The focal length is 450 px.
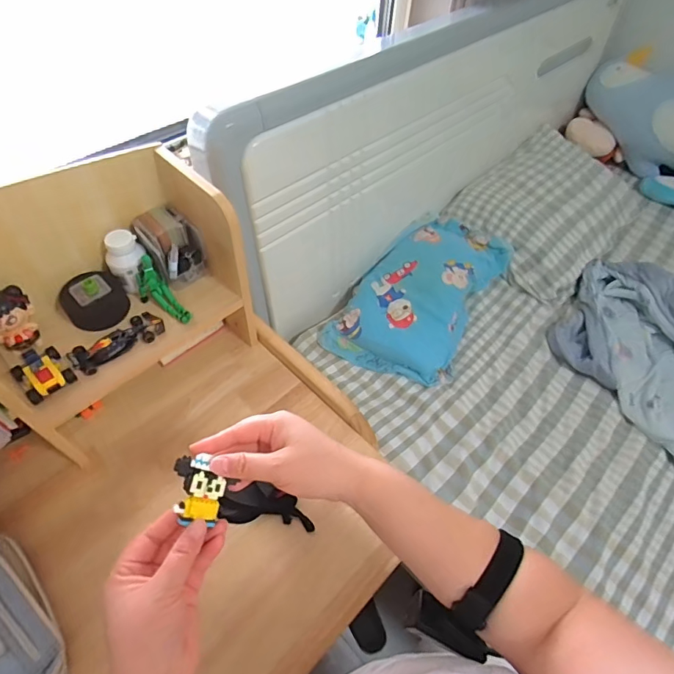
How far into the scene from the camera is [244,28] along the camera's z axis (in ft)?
4.121

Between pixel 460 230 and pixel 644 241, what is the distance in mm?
598

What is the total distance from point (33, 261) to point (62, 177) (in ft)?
0.382

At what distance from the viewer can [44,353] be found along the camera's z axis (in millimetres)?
594

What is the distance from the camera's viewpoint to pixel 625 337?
1063mm

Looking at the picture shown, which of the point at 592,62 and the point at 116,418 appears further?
the point at 592,62

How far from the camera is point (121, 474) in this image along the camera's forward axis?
2.107 feet

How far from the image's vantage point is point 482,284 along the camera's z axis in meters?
1.145

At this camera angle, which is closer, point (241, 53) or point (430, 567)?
point (430, 567)

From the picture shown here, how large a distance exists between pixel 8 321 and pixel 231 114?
41.0 centimetres

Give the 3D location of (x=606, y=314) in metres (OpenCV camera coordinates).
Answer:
(0.664, -0.055, 1.098)

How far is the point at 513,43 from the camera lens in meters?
1.219

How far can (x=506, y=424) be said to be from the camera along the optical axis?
91.2cm

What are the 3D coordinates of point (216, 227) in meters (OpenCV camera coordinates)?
(-0.164, -0.150, 0.607)

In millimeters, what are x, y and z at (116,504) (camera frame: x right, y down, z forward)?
(-308, 233, 622)

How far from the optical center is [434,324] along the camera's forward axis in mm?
1007

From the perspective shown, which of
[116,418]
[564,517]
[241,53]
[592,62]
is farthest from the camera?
[592,62]

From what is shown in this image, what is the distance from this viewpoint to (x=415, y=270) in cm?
103.5

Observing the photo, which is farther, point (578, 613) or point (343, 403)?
point (343, 403)

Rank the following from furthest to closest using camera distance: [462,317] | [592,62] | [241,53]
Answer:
[592,62]
[241,53]
[462,317]

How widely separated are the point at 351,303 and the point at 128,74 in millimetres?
1029

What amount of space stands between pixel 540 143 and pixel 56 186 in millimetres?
1354

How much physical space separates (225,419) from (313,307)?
423mm
